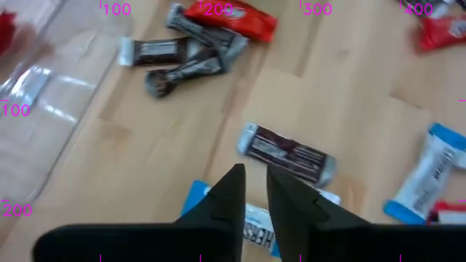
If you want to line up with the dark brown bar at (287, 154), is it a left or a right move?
Right.

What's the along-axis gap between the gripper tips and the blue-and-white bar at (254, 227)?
Approx. 2.5 inches.

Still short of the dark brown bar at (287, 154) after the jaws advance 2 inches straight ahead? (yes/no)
Yes.

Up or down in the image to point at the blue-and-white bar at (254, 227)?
Down.

